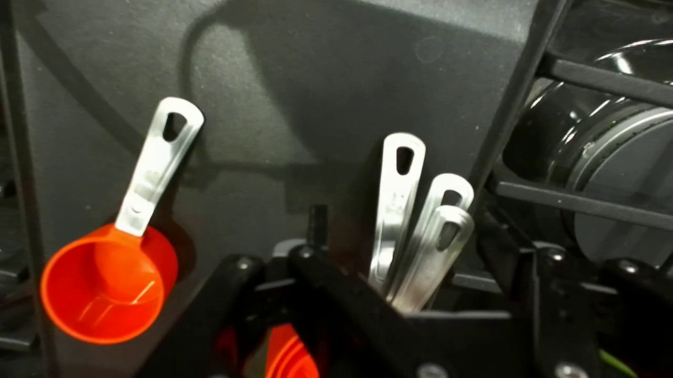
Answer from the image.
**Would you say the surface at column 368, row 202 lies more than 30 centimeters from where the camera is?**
Nope

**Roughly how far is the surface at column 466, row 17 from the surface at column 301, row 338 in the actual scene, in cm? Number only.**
14.4

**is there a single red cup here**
Yep

